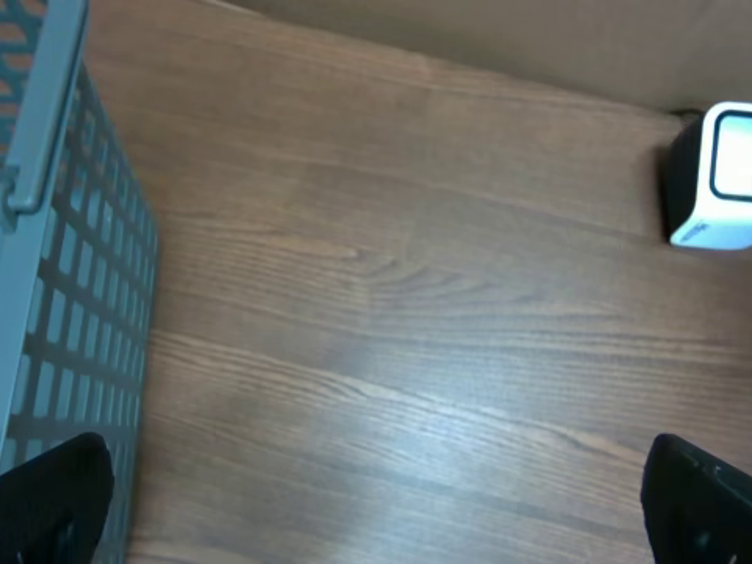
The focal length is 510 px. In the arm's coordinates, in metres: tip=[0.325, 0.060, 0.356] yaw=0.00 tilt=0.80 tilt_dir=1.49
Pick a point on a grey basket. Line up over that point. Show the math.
Grey basket: at (13, 235)
Going straight down, the gripper lands at: (330, 461)
Gap right in the picture ≈ -0.138 m
Gap up in the picture ≈ 0.087 m
Picture right, in the arm's axes = (cos(yaw), sin(yaw)) = (cos(0.00), sin(0.00)) = (1.000, 0.000)
Picture up, in the arm's axes = (-sin(yaw), cos(yaw)) = (0.000, 1.000)
Move = gap right × picture right + gap up × picture up = -0.138 × (1.000, 0.000) + 0.087 × (0.000, 1.000) = (-0.138, 0.087) m
New position = tip + move = (0.325, 0.060) + (-0.138, 0.087) = (0.187, 0.147) m
Length of the move = √((-0.138)² + 0.087²) = 0.163 m
Lined up already (within 0.02 m)? 0.163 ≥ 0.02, so no
